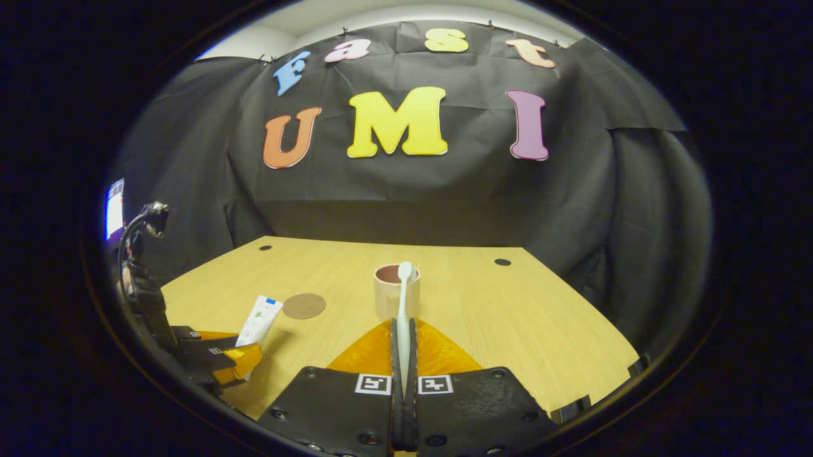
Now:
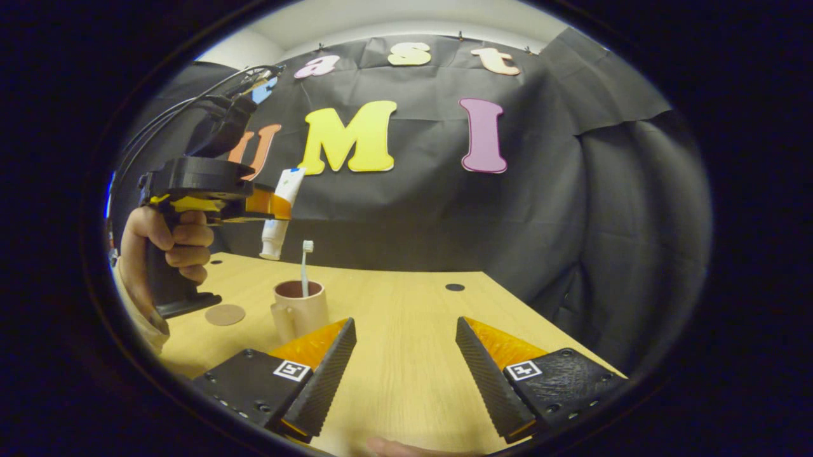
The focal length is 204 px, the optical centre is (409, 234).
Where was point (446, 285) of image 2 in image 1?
[495, 260]
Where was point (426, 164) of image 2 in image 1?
[478, 150]
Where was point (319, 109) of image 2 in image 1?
[363, 93]
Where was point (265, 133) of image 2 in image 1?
[304, 117]
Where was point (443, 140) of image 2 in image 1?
[492, 128]
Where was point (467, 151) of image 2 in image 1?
[515, 139]
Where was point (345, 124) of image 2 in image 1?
[395, 109]
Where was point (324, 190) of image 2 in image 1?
[378, 172]
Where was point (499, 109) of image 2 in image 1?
[542, 101]
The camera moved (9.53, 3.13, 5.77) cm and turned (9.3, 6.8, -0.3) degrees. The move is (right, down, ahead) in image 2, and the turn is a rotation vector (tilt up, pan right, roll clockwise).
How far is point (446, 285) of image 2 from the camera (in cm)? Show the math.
Match in image 1: (495, 260)
Lens distortion: too large to triangulate
Depth ≈ 52.9 cm
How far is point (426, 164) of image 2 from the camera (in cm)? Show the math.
Match in image 1: (478, 150)
Lens distortion: too large to triangulate
Depth ≈ 56.5 cm
